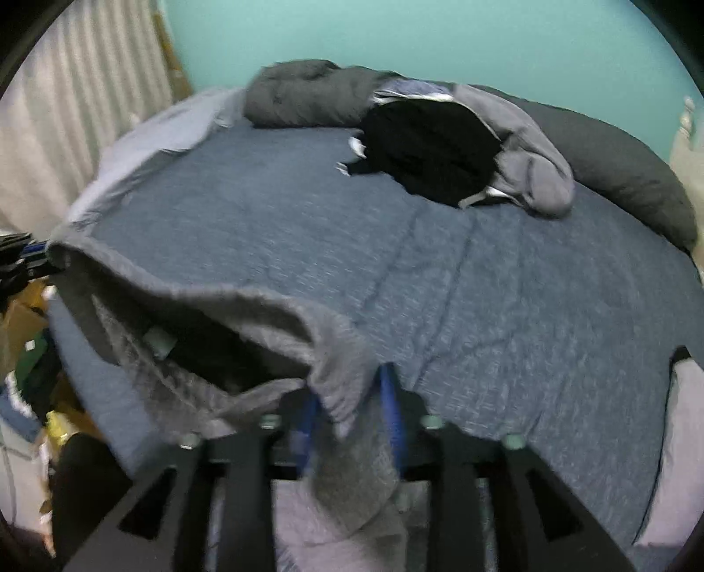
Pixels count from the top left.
The distance between the camera and the point at column 193, row 493 comes out to 4.6cm.
Comparing the point at column 516, row 486 and the point at column 458, row 437, the more distant object is the point at column 458, row 437.
The distance from the camera to the point at column 229, row 446 is 6.4cm.
